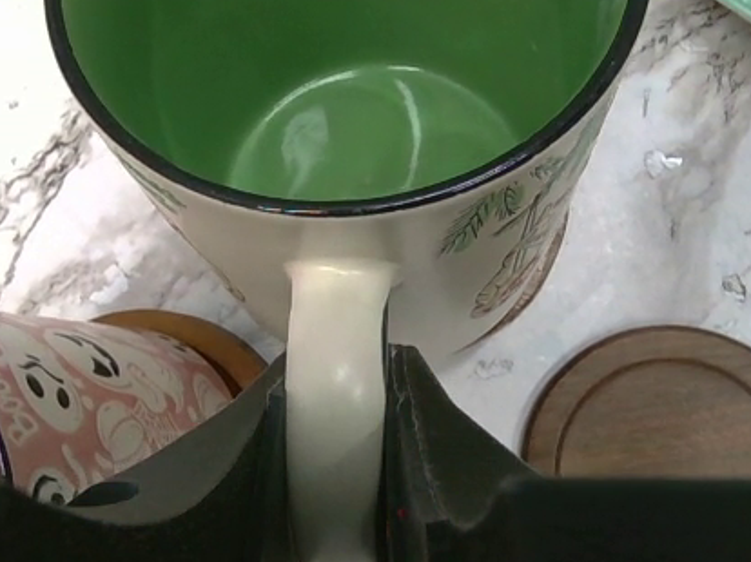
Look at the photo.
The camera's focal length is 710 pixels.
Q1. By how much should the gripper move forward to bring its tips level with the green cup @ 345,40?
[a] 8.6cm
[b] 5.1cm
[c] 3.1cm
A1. [a] 8.6cm

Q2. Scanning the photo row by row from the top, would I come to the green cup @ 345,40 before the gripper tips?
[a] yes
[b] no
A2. [a] yes

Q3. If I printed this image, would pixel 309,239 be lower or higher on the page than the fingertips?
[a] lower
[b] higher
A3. [b] higher

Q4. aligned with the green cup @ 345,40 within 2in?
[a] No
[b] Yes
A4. [b] Yes

